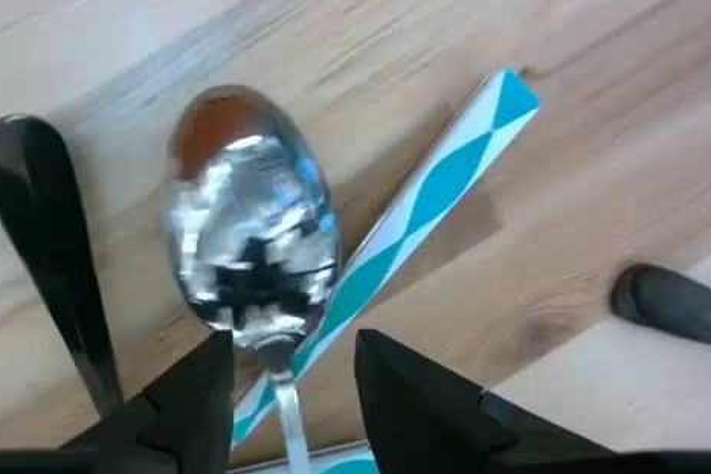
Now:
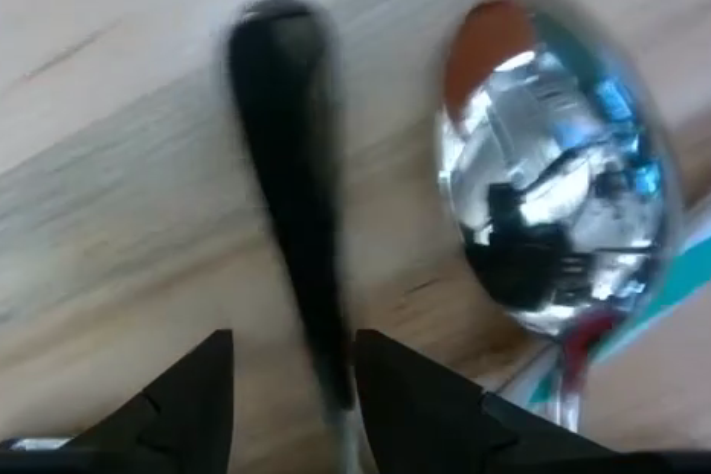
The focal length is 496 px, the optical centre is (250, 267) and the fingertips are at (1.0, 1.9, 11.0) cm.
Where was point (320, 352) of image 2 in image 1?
[108, 385]
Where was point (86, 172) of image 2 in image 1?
out of view
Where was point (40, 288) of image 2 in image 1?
out of view
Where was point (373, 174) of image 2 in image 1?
[125, 235]
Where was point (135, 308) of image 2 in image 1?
out of view
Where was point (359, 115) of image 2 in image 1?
[108, 189]
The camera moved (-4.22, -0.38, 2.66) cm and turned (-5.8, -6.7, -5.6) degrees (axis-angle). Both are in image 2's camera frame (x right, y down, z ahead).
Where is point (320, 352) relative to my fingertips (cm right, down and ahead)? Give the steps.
In image 1: (108, 385)
Lens distortion: small
With the camera's turn undone = (108, 385) rotated by (5.8, 6.7, 5.6) degrees = (163, 320)
Parallax in x = 163 - 320 = -157 px
Pixels from centre = 163 - 250 = -87 px
Depth = (focal length * move right - pixels from centre * move ahead) / parallax = (496 * (-4.22) - (-87) * 2.66) / (-157) = (-2093.12 - (-231.42)) / (-157) = -1861.7 / (-157) = 11.9 cm
Right of the camera = (x - centre x) * depth / focal length = (320 - 250) * 11.9 / 496 = 1.7 cm
Down from the camera = (y - centre y) * depth / focal length = (352 - 267) * 11.9 / 496 = 2.0 cm
Offset = (right, down, depth) - fingertips = (1.7, 2.0, 11.9) - (1.0, 1.9, 11.0) = (0.7, 0.1, 0.9) cm
Between the fingers? maybe
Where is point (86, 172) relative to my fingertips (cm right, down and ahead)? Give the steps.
In image 1: out of view, so can't triangulate
Estimated depth ≈ 10.5 cm
Right of the camera = (x - centre x) * depth / focal length = (86 - 250) * 10.5 / 496 = -3.5 cm
Down from the camera = (y - centre y) * depth / focal length = (172 - 267) * 10.5 / 496 = -2.0 cm
Offset = (right, down, depth) - fingertips = (-3.5, -2.0, 10.5) - (1.0, 1.9, 11.0) = (-4.5, -3.9, -0.5) cm
Between the fingers? no
